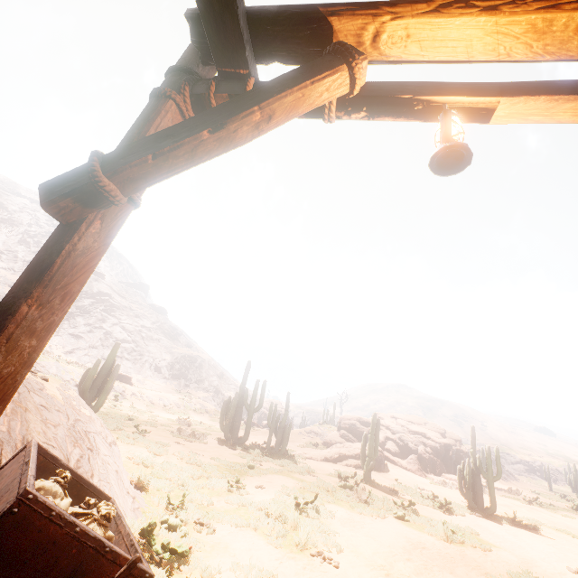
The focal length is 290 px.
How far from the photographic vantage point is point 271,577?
15.6ft

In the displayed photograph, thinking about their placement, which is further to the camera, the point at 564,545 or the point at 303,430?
the point at 303,430

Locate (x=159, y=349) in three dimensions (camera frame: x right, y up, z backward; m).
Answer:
(-22.38, -10.53, -49.91)

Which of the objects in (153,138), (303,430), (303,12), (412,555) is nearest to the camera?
(153,138)

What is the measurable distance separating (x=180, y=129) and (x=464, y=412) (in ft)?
318

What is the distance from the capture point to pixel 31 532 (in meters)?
1.60

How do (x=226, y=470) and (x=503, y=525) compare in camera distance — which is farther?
(x=503, y=525)

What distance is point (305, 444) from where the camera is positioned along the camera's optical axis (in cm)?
2702

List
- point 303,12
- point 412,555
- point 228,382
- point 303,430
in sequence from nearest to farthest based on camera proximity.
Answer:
point 303,12 → point 412,555 → point 303,430 → point 228,382

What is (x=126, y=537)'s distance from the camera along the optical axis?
7.57 feet

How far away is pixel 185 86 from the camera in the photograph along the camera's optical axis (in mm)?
2219

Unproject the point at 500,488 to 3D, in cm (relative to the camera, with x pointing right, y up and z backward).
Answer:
(2063, -1940, -2816)

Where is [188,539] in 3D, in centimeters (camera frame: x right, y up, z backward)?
(-188, -467, -539)

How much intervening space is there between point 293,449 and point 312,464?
634cm

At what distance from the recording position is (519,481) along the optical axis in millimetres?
37156

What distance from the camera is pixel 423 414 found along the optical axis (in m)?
73.4

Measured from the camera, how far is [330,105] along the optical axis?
2074 millimetres

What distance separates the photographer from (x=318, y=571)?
538 centimetres

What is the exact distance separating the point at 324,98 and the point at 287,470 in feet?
50.1

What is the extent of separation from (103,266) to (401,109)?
3296 inches

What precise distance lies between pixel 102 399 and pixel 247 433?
9.22 m

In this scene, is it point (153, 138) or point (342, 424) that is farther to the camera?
point (342, 424)

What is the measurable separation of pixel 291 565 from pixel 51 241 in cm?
670
